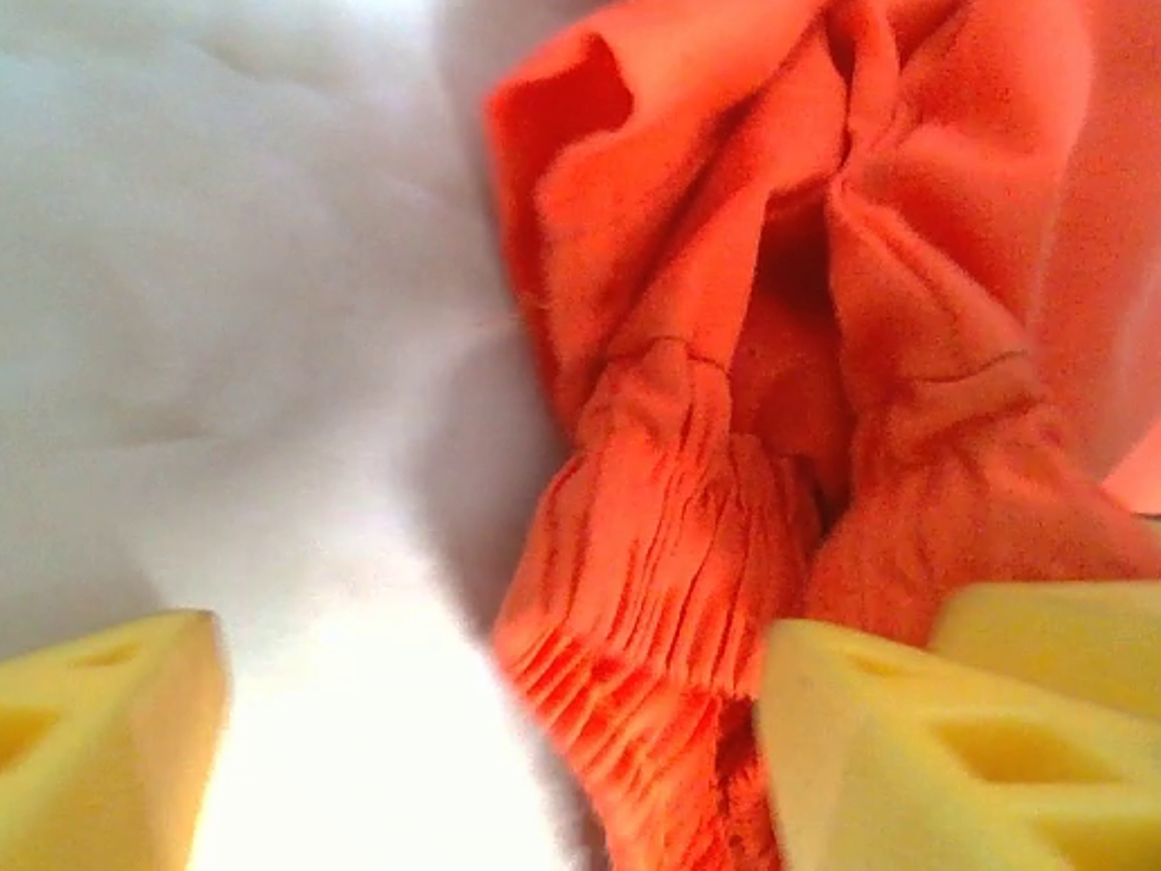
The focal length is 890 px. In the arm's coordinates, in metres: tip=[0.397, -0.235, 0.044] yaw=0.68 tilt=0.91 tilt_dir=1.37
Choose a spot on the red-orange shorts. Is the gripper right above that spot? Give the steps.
Red-orange shorts: pixel (860, 239)
Where the gripper would land: (340, 614)
Error right in the picture ≈ 0.058 m
Error up in the picture ≈ 0.051 m
Picture right, in the arm's axes = (cos(yaw), sin(yaw)) = (cos(0.68), sin(0.68)) = (0.778, 0.629)
Picture up, in the arm's axes = (-sin(yaw), cos(yaw)) = (-0.629, 0.778)
Move = error right * picture right + error up * picture up = 0.058 * (0.778, 0.629) + 0.051 * (-0.629, 0.778) = (0.013, 0.076) m
Goal = tip + move = (0.397, -0.235) + (0.013, 0.076) = (0.410, -0.159) m
Length of the move = sqrt(0.013^2 + 0.076^2) = 0.077 m
Lined up (within 0.02 m)? 0.077 >= 0.02, so no
